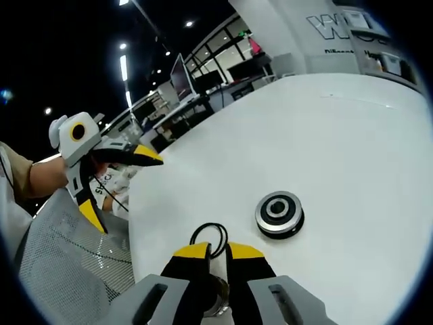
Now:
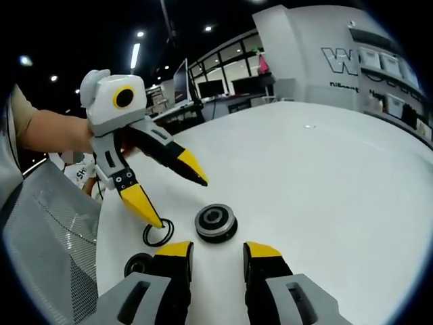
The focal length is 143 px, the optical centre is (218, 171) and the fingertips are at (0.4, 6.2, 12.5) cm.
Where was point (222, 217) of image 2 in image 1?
[289, 209]
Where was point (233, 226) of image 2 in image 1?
[300, 219]
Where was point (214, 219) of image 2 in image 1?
[280, 212]
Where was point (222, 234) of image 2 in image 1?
[290, 229]
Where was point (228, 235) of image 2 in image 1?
[294, 229]
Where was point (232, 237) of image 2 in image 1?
[298, 231]
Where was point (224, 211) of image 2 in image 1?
[290, 201]
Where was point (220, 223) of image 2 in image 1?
[288, 217]
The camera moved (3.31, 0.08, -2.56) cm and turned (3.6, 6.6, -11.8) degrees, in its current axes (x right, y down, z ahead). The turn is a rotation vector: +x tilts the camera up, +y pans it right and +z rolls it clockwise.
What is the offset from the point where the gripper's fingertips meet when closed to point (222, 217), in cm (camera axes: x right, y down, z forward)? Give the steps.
Same point in image 1: (289, 209)
Lens distortion: too large to triangulate
Estimated depth ≈ 13.9 cm
Right of the camera ≈ 0.4 cm
Down from the camera ≈ 4.7 cm
Offset = (right, down, depth) - fingertips = (0.4, 4.7, 13.9) - (0.4, 6.2, 12.5) = (0.0, -1.5, 1.4) cm
Is that point where the fingertips would close? maybe
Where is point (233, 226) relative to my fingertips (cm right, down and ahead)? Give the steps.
Same point in image 1: (300, 219)
Lens distortion: too large to triangulate
Estimated depth ≈ 13.7 cm
Right of the camera ≈ 1.5 cm
Down from the camera ≈ 5.6 cm
Offset = (right, down, depth) - fingertips = (1.5, 5.6, 13.7) - (0.4, 6.2, 12.5) = (1.1, -0.6, 1.2) cm
Is that point where the fingertips would close? maybe
